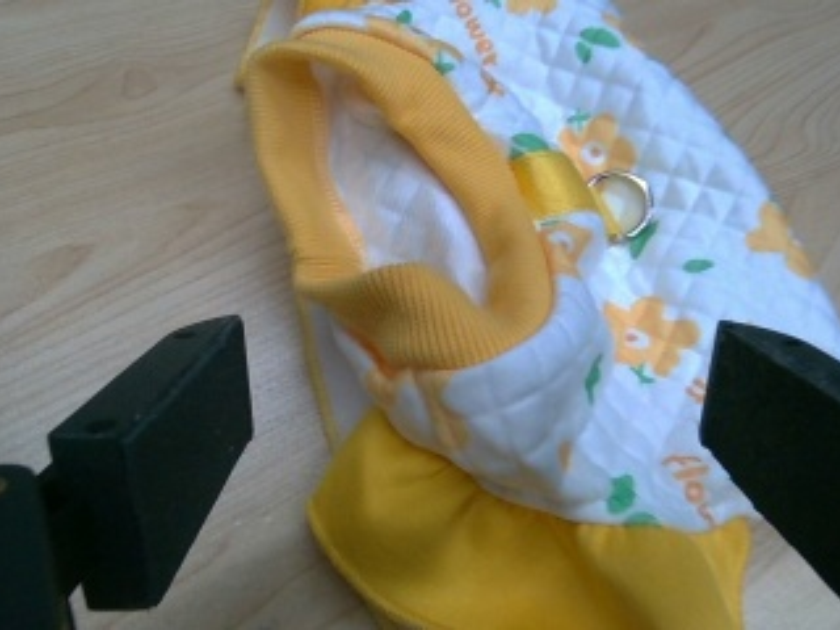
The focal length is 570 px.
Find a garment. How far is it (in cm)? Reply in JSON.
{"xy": [526, 505], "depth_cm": 12.8}
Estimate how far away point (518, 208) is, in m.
0.15
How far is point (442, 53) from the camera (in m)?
0.17
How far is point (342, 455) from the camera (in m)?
0.14
